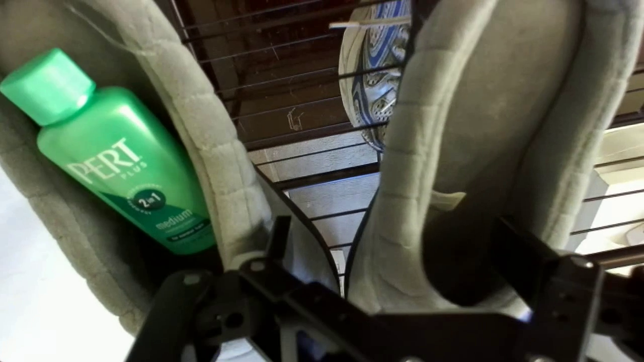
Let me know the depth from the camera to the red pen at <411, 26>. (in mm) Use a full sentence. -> I don't see any red pen in this image.
